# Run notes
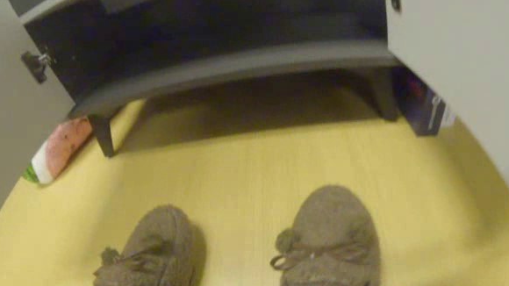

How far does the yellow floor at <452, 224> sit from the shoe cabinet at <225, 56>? 15.2 inches
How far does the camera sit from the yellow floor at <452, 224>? 10.3 inches
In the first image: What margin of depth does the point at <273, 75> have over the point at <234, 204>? 9.6 inches
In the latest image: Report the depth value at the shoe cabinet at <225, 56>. 15.3 inches
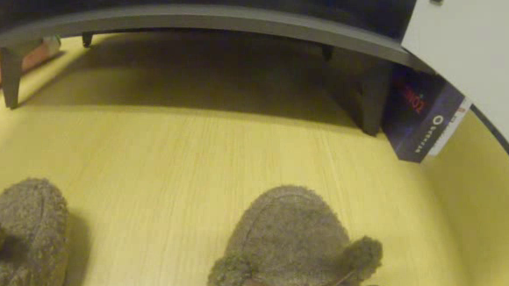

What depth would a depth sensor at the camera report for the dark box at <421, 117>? 11.3 inches
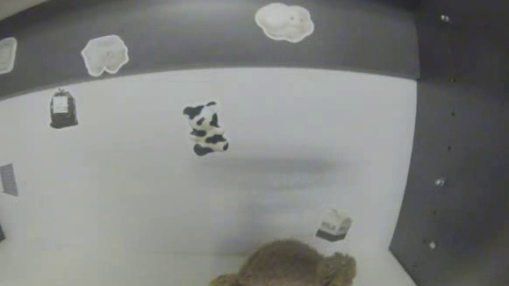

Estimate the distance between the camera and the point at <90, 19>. 8.4 inches
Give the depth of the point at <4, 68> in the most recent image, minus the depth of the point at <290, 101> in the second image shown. -6.3 inches
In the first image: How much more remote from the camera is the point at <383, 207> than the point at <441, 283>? 3.5 inches
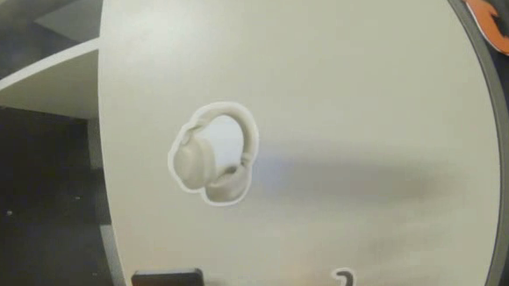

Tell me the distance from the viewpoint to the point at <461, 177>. 5.4 inches
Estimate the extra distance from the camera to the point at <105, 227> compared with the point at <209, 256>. 14.1 inches
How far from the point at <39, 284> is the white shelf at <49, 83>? 12.8 inches
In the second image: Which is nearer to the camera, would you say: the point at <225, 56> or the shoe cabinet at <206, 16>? the shoe cabinet at <206, 16>
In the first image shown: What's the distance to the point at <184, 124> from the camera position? 19.3 inches
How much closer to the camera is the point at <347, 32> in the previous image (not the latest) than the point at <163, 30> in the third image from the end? 12.5 inches
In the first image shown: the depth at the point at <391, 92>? 15.1 inches
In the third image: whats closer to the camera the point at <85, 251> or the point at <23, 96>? the point at <23, 96>
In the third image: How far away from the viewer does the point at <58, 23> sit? 8.3 inches
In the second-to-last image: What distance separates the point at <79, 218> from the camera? 10.1 inches
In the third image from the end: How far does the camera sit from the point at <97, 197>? 7.9 inches
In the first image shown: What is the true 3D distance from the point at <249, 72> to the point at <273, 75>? 9.7 inches
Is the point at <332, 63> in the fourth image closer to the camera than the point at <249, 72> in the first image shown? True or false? true
